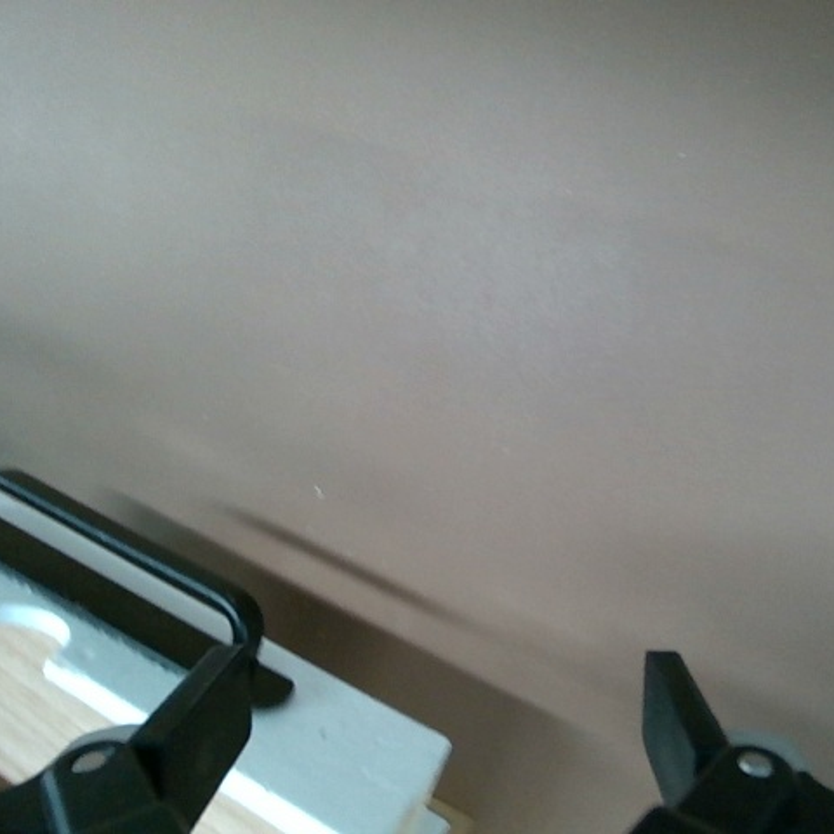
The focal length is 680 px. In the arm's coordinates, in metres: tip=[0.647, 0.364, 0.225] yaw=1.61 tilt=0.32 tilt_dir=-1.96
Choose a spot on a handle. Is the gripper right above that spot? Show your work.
Handle: pixel (113, 541)
Going straight down, the gripper lands at: (590, 531)
Offset right in the image ≈ -0.182 m
Offset up in the image ≈ 0.012 m
Image right, in the arm's axes = (cos(yaw), sin(yaw)) = (cos(1.61), sin(1.61)) = (-0.039, 0.999)
Image up, in the arm's axes = (-sin(yaw), cos(yaw)) = (-0.999, -0.039)
Move = offset right × image right + offset up × image up = -0.182 × (-0.039, 0.999) + 0.012 × (-0.999, -0.039) = (-0.005, -0.182) m
Goal = tip + move = (0.647, 0.364) + (-0.005, -0.182) = (0.642, 0.182) m
Length of the move = √((-0.005)² + (-0.182)²) = 0.182 m
Lined up (within 0.02 m)? 0.182 ≥ 0.02, so no
